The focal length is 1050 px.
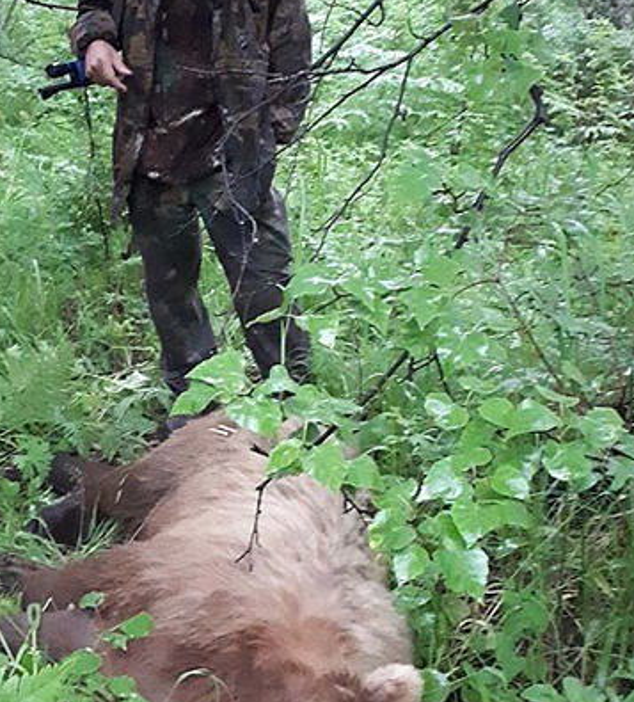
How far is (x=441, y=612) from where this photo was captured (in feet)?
11.5

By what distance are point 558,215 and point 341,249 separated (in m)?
1.74

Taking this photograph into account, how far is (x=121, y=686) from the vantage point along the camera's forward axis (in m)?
3.05

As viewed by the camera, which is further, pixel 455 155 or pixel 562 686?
pixel 455 155

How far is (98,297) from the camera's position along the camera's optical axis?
563 cm

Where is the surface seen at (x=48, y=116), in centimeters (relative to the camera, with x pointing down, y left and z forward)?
(-168, 192, 744)

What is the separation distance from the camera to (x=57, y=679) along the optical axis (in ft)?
7.81

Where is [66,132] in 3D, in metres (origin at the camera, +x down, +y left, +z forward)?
(-1.47, 1.68, 7.00)

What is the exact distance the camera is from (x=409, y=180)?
2635mm

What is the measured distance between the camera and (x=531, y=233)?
13.0 feet

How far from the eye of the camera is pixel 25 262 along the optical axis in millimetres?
5491

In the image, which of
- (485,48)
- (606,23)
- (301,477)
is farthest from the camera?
(606,23)

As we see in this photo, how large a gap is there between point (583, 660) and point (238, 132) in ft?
8.37

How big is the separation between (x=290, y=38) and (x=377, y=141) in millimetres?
3552

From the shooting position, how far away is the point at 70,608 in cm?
357

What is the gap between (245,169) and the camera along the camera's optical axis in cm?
459

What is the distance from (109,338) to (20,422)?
940mm

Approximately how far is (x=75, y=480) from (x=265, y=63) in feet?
6.49

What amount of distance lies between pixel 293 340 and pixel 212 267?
1119 mm

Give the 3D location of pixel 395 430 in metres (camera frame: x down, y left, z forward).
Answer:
(0.31, -0.30, 4.16)

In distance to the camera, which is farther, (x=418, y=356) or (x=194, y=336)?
(x=194, y=336)

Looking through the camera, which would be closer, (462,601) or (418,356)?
(418,356)

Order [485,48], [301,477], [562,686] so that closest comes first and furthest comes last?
[485,48] → [562,686] → [301,477]
